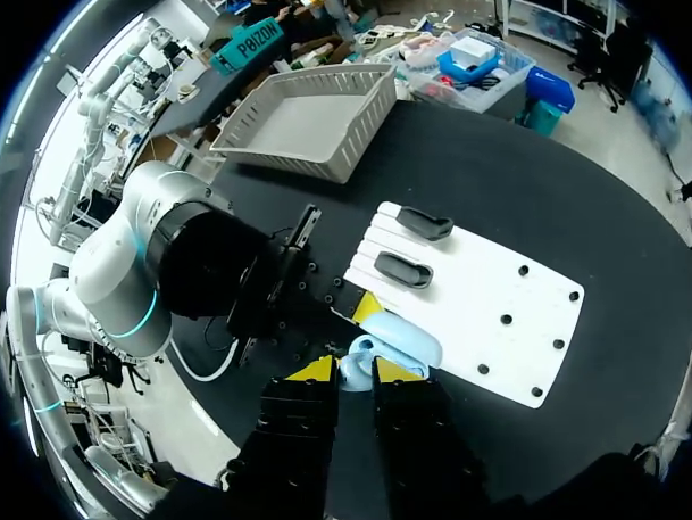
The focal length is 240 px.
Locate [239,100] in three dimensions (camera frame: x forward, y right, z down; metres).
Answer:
(0.925, -0.544, -0.802)

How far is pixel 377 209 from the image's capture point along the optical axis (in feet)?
1.055

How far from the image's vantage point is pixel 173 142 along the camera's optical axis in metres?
2.001

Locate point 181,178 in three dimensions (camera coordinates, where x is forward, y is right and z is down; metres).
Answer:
(0.190, -0.167, -0.083)

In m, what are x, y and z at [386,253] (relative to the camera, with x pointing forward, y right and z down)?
(0.265, 0.046, -0.008)

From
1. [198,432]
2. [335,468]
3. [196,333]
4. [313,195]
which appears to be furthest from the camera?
[198,432]

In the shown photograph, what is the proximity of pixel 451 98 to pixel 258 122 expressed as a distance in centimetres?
46.6

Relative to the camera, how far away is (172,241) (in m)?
0.099

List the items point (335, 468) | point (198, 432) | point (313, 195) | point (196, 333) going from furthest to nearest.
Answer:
point (198, 432) > point (196, 333) > point (313, 195) > point (335, 468)

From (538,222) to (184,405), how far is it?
7.937 feet

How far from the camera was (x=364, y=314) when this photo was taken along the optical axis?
0.443 feet

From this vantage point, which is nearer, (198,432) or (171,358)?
(171,358)

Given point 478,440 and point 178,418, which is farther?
point 178,418

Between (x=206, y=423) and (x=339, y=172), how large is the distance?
203.5 cm

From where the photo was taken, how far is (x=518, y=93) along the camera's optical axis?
0.441 metres

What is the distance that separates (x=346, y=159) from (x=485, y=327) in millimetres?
285

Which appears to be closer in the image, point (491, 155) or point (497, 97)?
point (491, 155)

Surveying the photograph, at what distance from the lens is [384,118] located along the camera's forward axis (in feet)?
1.209

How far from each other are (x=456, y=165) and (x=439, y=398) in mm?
317

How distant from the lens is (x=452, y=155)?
11.95 inches

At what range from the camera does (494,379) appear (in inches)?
8.04

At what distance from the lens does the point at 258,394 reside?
0.314 metres

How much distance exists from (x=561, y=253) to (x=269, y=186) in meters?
0.481
